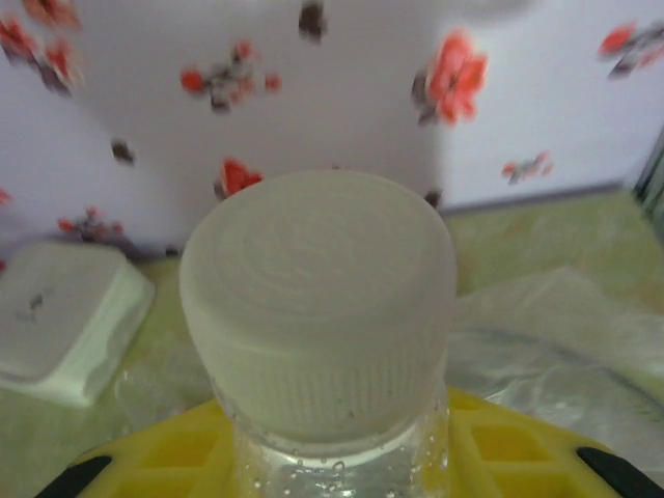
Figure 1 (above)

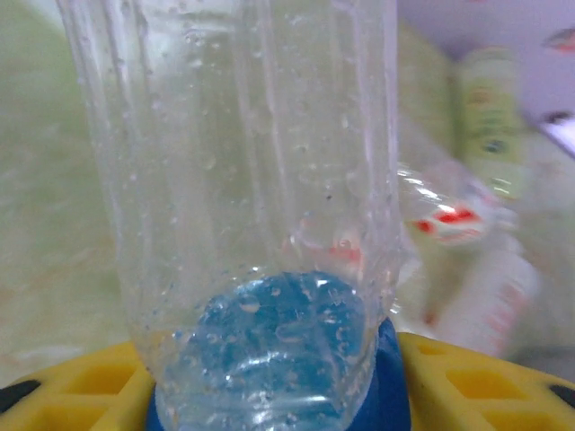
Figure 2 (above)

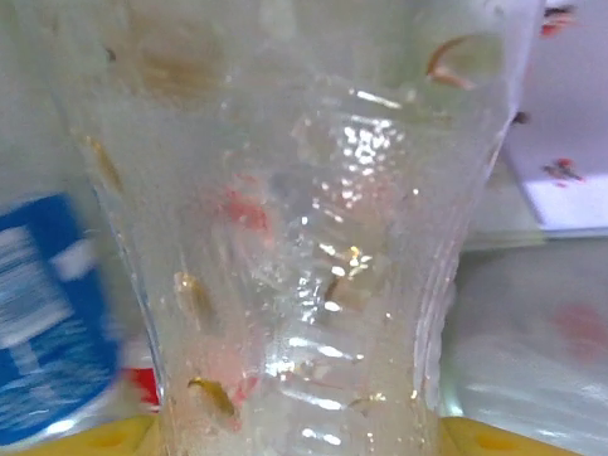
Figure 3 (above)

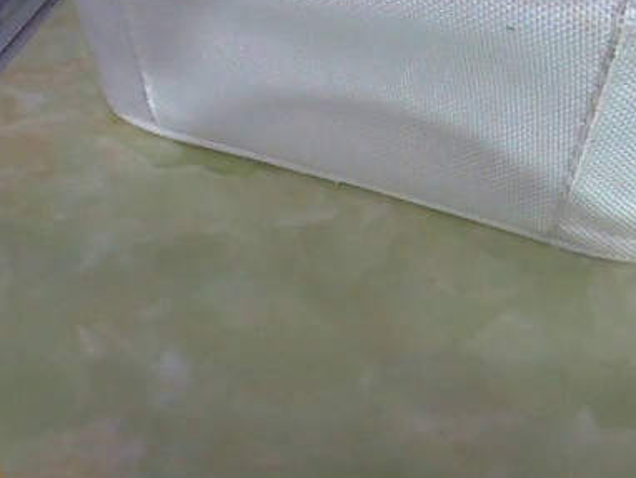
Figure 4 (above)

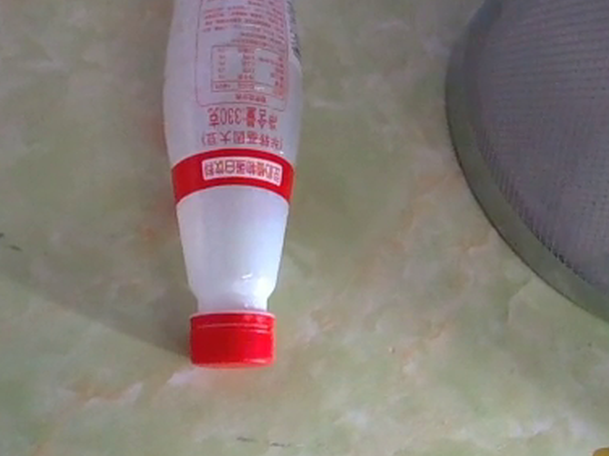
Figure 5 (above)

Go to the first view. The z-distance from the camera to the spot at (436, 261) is 64 millimeters.
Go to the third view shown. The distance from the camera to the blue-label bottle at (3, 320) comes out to 151 millimeters.
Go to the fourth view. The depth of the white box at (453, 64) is 176 millimeters.
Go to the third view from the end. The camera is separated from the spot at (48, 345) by 164 millimeters.
